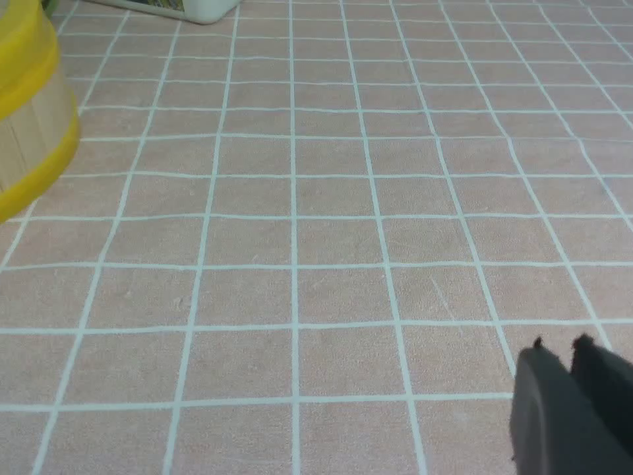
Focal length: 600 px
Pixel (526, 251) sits 12.6 in from the camera.
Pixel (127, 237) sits 12.7 in from the camera.
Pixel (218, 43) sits 19.9 in from the camera.
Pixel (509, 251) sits 12.6 in from the camera.
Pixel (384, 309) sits 11.3 in from the camera.
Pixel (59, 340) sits 10.7 in from the camera.
